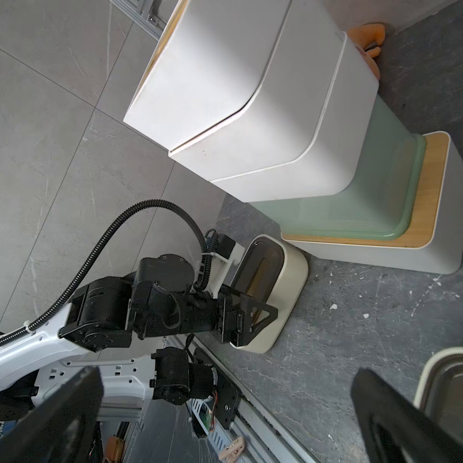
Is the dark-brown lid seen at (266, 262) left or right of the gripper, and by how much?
6.2 cm right, roughly.
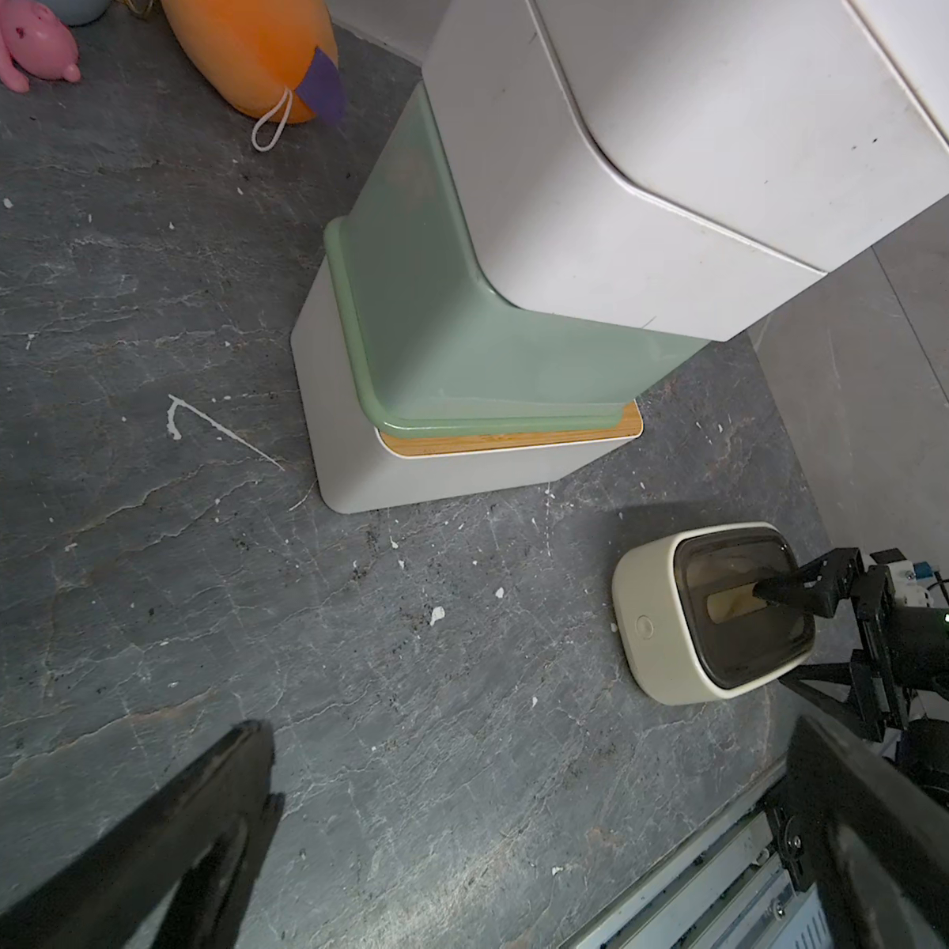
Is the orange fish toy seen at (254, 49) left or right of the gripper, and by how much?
17.7 cm left, roughly.
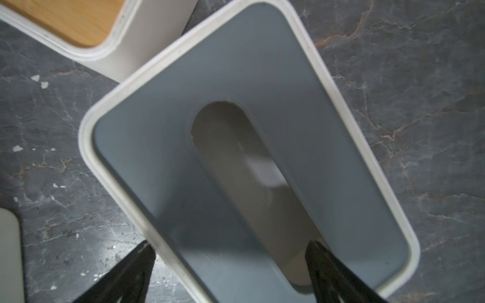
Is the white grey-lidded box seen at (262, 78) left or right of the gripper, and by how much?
1.4 cm right, roughly.
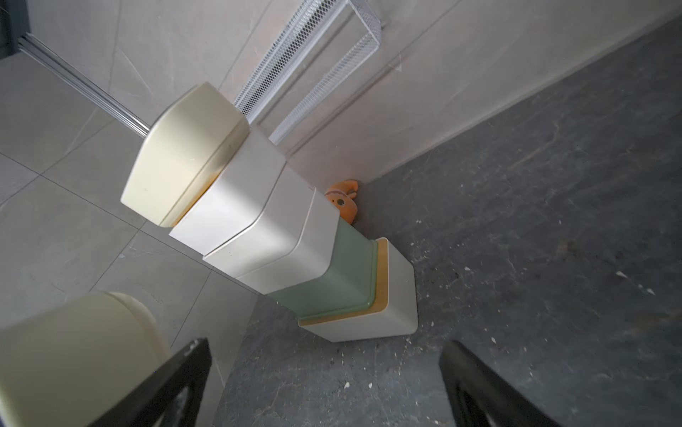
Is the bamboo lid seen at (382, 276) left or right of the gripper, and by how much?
8.5 cm right, roughly.
